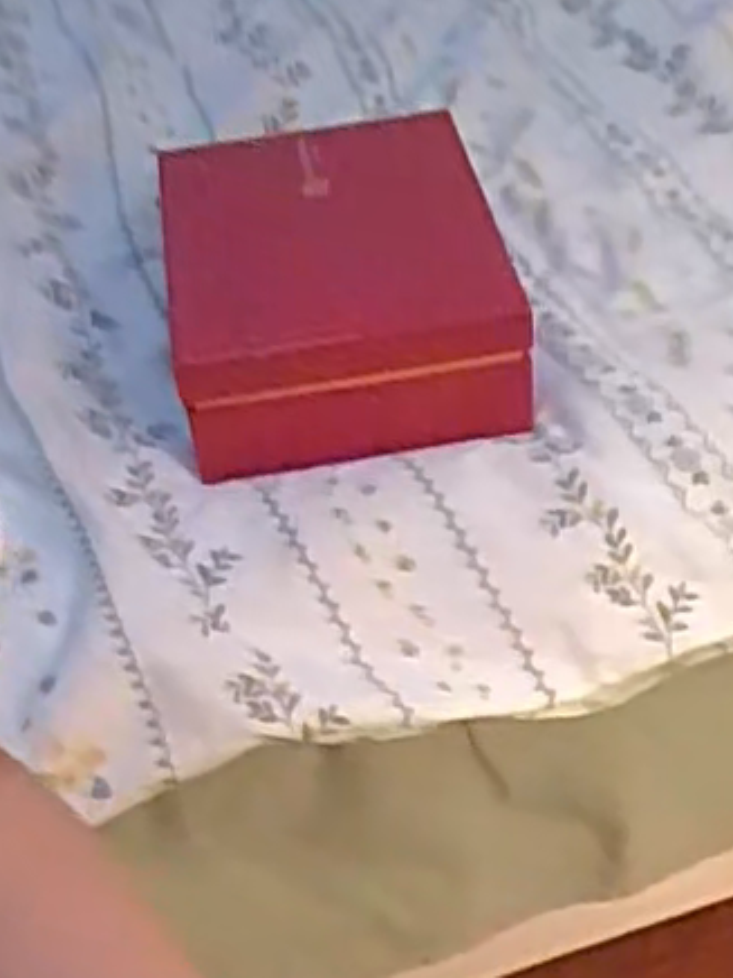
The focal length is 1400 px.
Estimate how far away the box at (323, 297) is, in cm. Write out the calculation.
Edge pixels: (170, 360), (530, 304)
True size ≈ 17.3 cm
Apparent size = sqrt((530 - 170)^2 + (360 - 304)^2) = 364 px
Distance from the camera = focal length * true size / apparent size = 1400 * 17.3 / 364 = 66.5 cm
